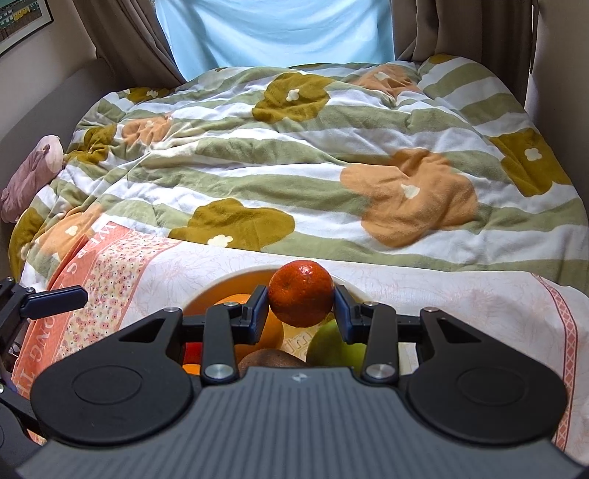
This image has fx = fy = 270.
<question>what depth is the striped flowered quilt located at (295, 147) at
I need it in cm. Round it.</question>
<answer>Approx. 66 centimetres.</answer>
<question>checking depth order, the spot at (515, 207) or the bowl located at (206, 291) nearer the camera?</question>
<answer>The bowl located at (206, 291).</answer>
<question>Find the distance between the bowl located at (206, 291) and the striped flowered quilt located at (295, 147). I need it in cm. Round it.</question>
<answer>Approx. 51 centimetres.</answer>
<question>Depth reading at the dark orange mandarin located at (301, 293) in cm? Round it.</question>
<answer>Approx. 13 centimetres.</answer>
